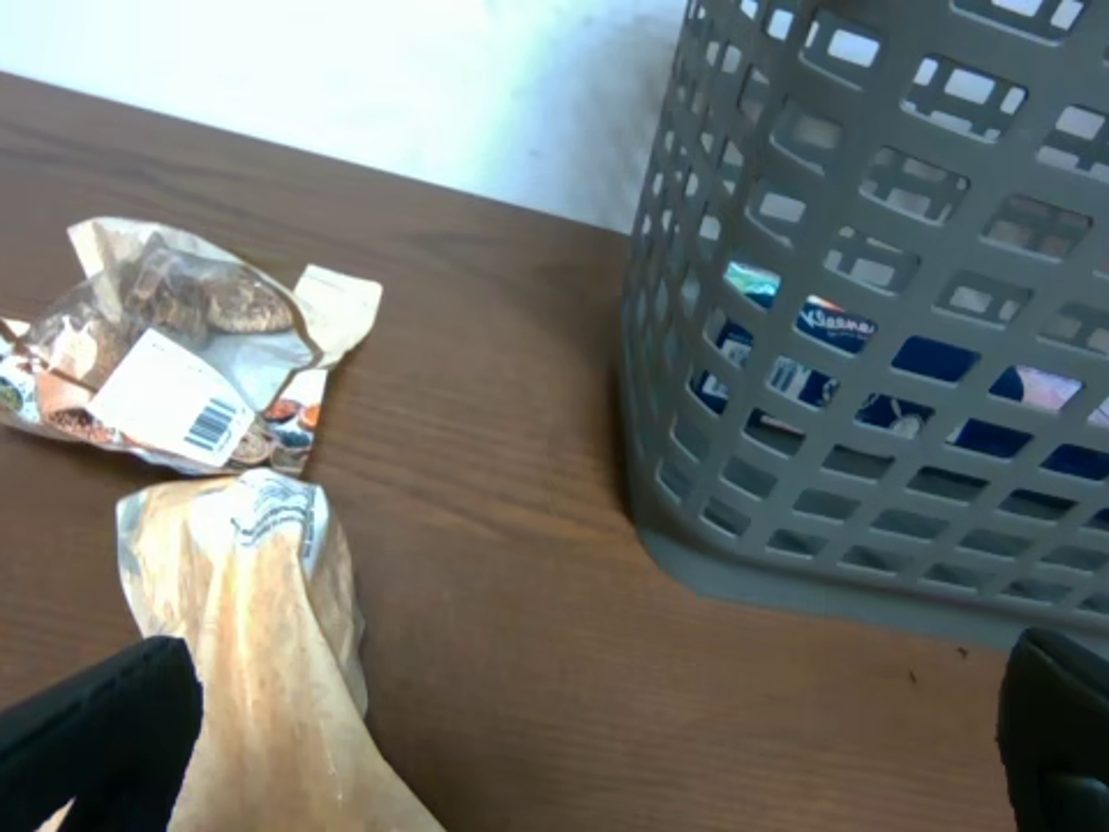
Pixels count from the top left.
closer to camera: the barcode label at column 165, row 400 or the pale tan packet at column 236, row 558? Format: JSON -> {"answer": "pale tan packet"}
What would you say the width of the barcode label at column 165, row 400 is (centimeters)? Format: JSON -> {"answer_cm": 4.9}
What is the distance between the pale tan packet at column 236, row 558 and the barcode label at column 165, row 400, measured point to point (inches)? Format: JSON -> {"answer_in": 3.5}
